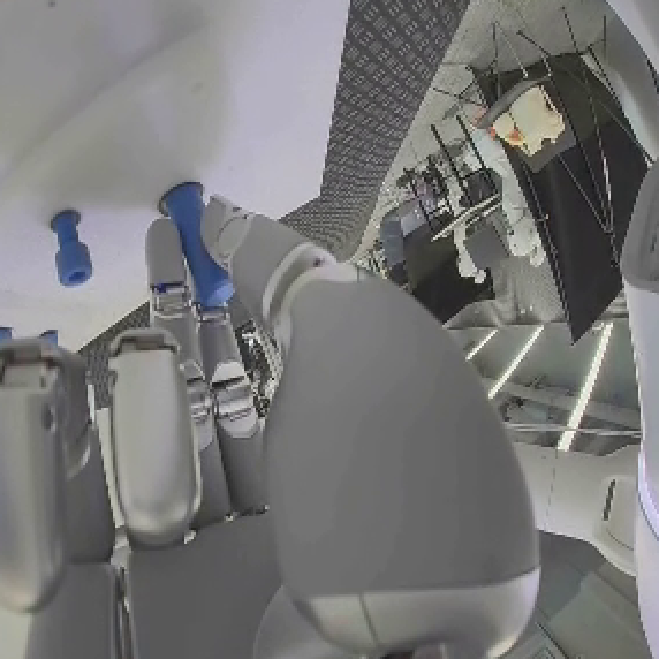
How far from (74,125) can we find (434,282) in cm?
273.2

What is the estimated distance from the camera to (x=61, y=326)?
0.145 meters

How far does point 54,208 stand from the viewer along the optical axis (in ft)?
0.251

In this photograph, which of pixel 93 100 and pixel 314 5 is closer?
pixel 93 100

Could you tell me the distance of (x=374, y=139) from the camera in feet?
0.665

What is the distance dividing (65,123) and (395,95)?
167mm

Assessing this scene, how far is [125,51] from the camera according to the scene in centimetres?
5.5

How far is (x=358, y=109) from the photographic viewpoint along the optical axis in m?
0.160

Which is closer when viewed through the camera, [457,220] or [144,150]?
[144,150]

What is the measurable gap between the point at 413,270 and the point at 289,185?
2.510 m

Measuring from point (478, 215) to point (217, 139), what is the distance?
8.036 feet

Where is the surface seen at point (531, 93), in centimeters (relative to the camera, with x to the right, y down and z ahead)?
(103.2, -92.1, 121.7)

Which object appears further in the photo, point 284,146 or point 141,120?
point 284,146

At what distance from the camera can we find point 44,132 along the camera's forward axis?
54 mm

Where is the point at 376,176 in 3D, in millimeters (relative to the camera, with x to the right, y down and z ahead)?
(45, -112, 272)

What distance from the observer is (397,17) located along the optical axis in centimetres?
10.7

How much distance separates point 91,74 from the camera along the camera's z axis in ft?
0.174

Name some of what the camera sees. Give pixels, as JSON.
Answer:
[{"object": "blue peg", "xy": [197, 247]}]
